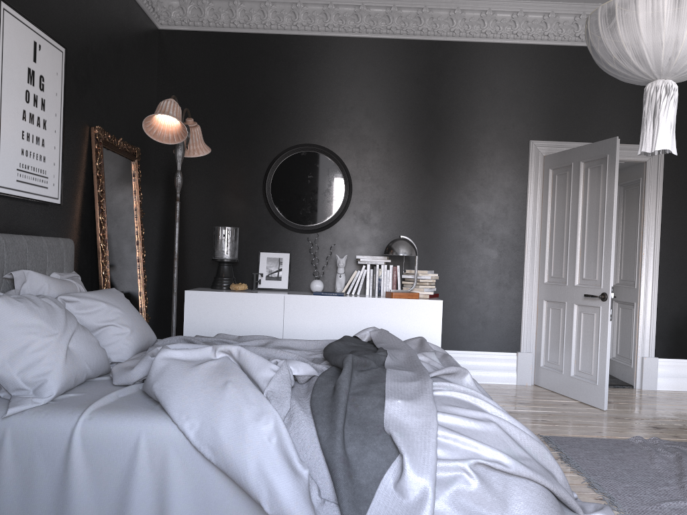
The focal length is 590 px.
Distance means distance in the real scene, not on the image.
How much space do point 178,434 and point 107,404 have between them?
0.39 m

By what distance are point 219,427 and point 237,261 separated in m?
3.77

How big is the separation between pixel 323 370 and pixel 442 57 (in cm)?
437

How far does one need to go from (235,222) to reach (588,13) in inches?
165

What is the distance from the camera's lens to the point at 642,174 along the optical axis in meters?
6.24

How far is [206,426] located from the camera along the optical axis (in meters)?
2.31

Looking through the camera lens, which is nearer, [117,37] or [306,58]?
[117,37]

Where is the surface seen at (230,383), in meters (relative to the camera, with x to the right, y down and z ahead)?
(-0.47, 0.47, 2.46)

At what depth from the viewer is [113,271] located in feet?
15.9

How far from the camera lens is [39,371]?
2.51 meters

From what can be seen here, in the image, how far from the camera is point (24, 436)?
7.63ft

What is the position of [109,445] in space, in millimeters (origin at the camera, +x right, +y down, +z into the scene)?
(-916, 689, 2325)

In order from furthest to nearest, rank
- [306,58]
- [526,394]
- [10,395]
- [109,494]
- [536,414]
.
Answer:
1. [306,58]
2. [526,394]
3. [536,414]
4. [10,395]
5. [109,494]

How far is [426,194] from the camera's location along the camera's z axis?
6162 mm

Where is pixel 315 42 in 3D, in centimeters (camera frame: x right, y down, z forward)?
(-29, -234, 613)

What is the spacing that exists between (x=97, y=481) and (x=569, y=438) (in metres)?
3.25

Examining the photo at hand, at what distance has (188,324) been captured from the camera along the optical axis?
217 inches

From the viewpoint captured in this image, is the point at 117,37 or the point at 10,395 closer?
the point at 10,395

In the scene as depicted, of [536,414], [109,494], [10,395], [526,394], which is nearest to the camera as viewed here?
[109,494]

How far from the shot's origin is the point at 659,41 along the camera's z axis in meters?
2.91

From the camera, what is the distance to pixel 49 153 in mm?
3879

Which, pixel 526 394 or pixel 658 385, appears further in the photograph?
pixel 658 385

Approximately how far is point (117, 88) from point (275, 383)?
3.70 metres
